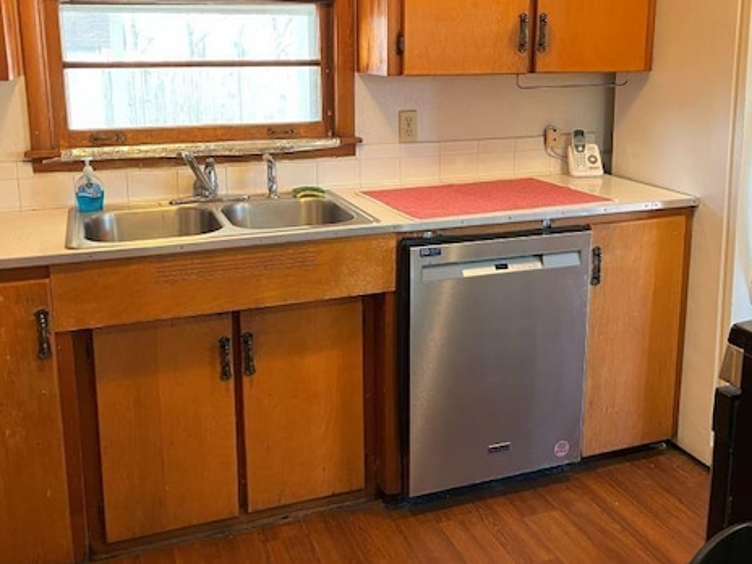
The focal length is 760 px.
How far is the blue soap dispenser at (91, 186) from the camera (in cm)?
225.4
